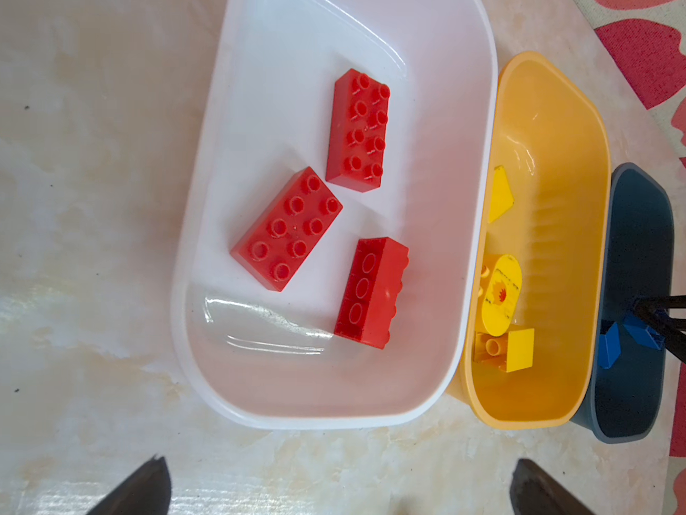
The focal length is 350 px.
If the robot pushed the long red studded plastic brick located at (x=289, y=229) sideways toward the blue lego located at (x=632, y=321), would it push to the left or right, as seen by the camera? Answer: right
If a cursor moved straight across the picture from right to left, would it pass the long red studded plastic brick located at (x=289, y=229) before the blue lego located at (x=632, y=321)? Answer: no
